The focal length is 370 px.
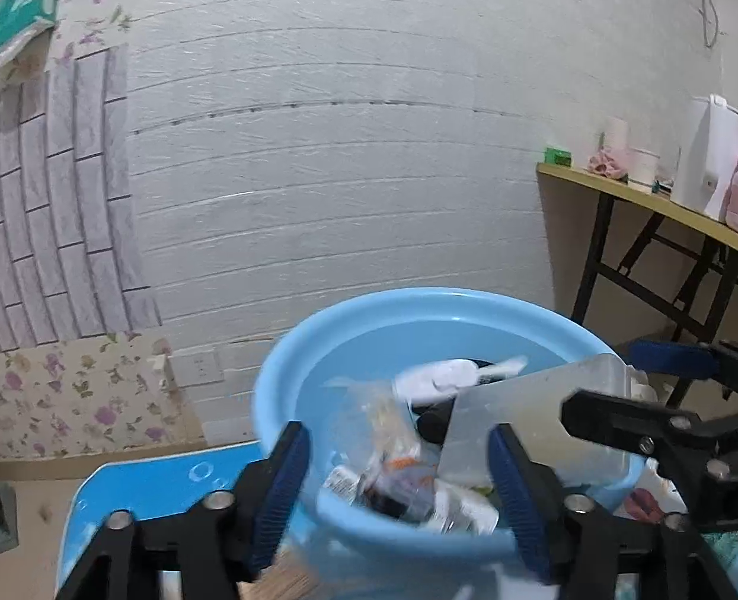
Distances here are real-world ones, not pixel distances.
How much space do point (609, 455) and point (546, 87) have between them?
875 mm

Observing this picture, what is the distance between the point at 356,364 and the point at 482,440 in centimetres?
13.9

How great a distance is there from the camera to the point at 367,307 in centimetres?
31.1

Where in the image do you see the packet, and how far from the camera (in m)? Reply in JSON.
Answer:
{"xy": [425, 501], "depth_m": 0.155}

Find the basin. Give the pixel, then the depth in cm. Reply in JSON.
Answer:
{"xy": [300, 353], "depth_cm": 25.8}

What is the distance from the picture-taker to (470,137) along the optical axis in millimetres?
709

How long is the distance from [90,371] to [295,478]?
34.12 inches

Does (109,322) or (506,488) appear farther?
(109,322)

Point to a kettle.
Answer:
(712,158)

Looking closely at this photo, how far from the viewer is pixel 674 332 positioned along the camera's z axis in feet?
4.089

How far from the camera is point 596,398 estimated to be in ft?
0.352

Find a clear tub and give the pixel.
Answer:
(537,412)

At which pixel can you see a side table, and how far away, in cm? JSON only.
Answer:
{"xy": [662, 205], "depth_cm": 46.7}

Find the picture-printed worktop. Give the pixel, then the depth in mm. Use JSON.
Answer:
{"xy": [117, 490], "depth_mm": 224}

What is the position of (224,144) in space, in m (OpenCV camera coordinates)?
(-0.264, -0.286, 0.585)

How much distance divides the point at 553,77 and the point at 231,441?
1.237 m

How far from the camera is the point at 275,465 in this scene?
0.294 ft

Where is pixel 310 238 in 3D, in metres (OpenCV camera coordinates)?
(-0.117, -0.123, 0.714)

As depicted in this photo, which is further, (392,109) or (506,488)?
(392,109)

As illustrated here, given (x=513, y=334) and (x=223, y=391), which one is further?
(x=223, y=391)

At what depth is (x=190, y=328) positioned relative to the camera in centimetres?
71.1

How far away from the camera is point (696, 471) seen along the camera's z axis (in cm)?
5.5

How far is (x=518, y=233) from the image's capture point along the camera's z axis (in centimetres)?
85.0
